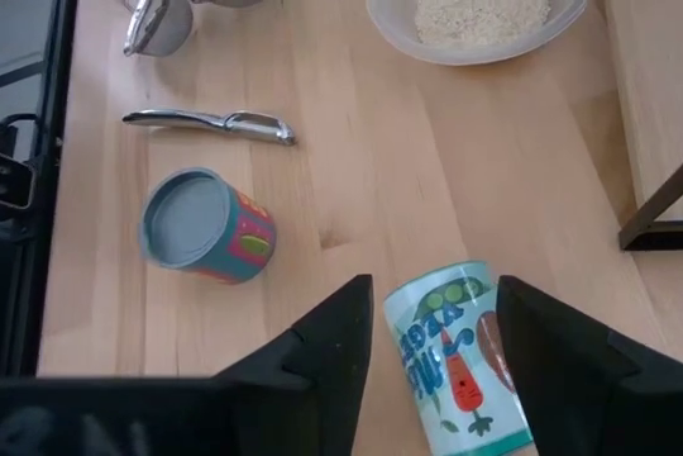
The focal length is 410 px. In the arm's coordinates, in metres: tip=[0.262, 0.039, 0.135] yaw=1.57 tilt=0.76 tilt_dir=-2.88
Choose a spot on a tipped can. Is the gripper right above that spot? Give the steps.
Tipped can: pixel (457, 357)
Going straight down, the gripper lands at: (470, 334)
Error right in the picture ≈ -0.006 m
Error up in the picture ≈ -0.010 m
Picture right, in the arm's axes = (cos(yaw), sin(yaw)) = (cos(1.57), sin(1.57)) = (0.001, 1.000)
Picture up, in the arm's axes = (-sin(yaw), cos(yaw)) = (-1.000, 0.001)
Move = error right · picture right + error up · picture up = -0.006 · (0.001, 1.000) + (-0.010) · (-1.000, 0.001) = (0.010, -0.006) m
Goal = tip + move = (0.262, 0.039) + (0.010, -0.006) = (0.272, 0.033) m
Length of the move = √(0.010² + (-0.006)²) = 0.012 m
Lined up (within 0.02 m)? 0.012 < 0.02, so yes
